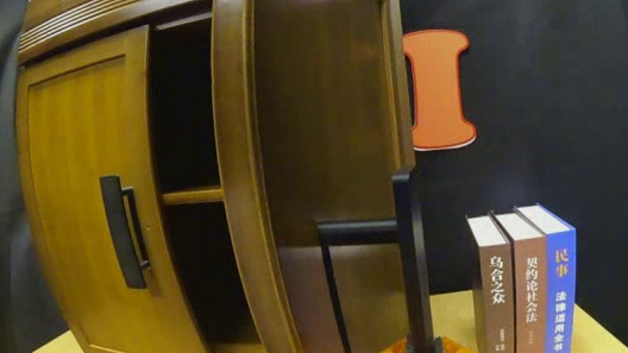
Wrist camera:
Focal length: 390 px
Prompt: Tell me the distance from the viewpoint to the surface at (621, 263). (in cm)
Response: Approx. 70.4 cm.

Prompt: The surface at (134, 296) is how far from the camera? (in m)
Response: Approx. 0.445 m.

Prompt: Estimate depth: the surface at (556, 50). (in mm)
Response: Approx. 709 mm.

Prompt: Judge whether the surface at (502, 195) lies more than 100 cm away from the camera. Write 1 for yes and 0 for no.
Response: 0

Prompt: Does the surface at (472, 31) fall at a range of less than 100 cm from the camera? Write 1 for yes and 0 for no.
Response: 1

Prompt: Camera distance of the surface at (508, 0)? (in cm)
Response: Approx. 72.7 cm.

